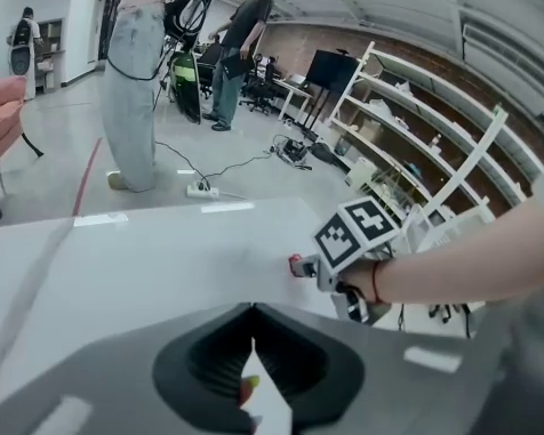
Of pixel <133, 287> and pixel <392, 98>, the one farther from the camera is pixel <392, 98>.
Of pixel <165, 200> and pixel <150, 282>, the one farther from the camera is pixel <165, 200>.
Of pixel <358, 98> and pixel <164, 303>, the one farther from the camera is pixel <358, 98>.
From the lens, pixel <255, 202> is about 46.6 centimetres away.
distance from pixel <392, 98> to pixel <164, 303> is roughly 354.9 centimetres
